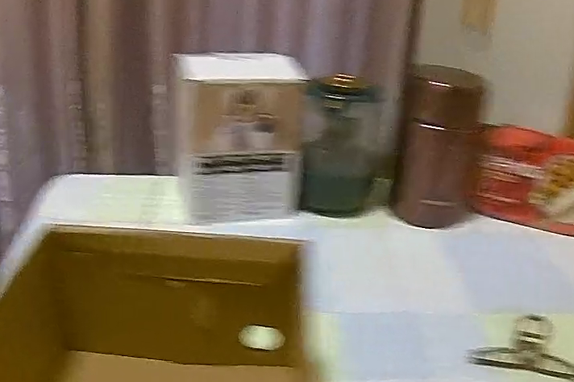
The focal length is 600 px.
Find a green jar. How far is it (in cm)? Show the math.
Pixel: (343, 143)
Edges: (335, 215), (348, 75)
Apparent span = √((348 − 335)² + (215 − 75)²) = 141 px
True span ≈ 17.9 cm
Distance from the camera = focal length × true span / apparent span = 600 × 17.9 / 141 = 76.2 cm
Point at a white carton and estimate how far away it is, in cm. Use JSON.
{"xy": [242, 143], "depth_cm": 68.4}
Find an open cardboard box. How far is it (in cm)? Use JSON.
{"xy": [161, 305], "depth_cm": 48.1}
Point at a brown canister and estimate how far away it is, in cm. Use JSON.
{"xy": [443, 151], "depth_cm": 73.4}
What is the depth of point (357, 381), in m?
0.53
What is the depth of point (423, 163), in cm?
74.4
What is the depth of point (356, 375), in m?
0.53
